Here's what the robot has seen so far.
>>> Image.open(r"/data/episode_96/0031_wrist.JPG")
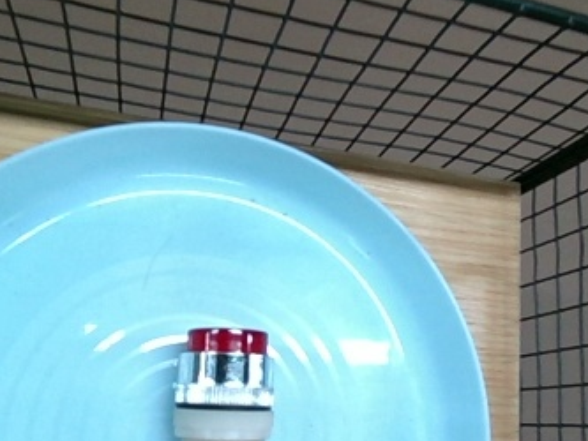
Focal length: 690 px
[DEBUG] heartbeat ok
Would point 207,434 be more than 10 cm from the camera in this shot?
yes

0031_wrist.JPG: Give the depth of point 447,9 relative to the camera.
around 47.3 cm

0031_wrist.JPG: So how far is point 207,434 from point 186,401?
around 1.2 cm

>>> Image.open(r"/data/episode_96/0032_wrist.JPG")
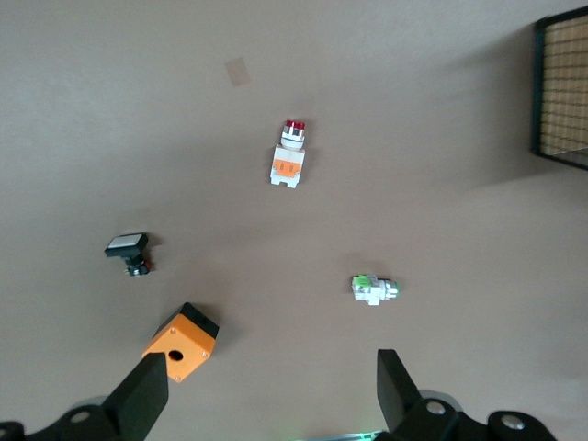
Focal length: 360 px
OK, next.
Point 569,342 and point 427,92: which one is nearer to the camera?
point 427,92

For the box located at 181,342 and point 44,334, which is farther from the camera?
point 44,334

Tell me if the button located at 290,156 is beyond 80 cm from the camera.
no

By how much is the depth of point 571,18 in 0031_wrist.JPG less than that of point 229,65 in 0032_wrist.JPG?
23.2 cm

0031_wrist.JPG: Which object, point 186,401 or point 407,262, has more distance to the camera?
point 407,262

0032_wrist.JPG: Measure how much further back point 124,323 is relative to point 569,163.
around 17.1 cm

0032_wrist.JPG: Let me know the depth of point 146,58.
around 42.6 cm

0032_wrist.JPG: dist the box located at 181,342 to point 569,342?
around 60.8 cm

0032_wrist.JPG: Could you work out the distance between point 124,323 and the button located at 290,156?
around 38.6 cm

